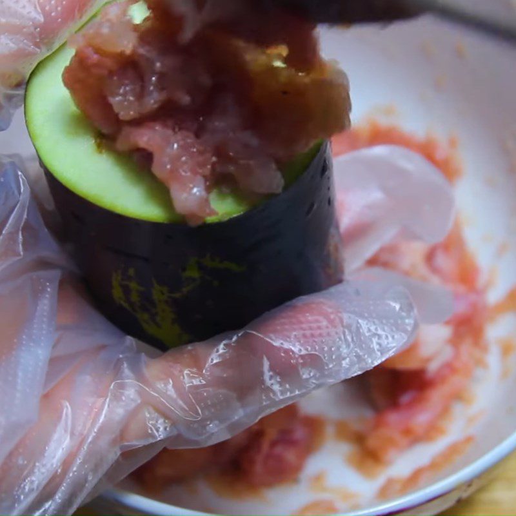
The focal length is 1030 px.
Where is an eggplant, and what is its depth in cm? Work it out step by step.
Pixel: (167, 249)
Edge pixels: (40, 162), (317, 291)
Apparent size = √((317 − 40)² + (291 − 162)²) = 306 px
True size ≈ 6.8 cm
Distance = focal length × true size / apparent size = 1030 × 6.8 / 306 = 22.9 cm
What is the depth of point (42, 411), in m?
0.229
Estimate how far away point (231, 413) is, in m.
0.232
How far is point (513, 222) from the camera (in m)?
0.302
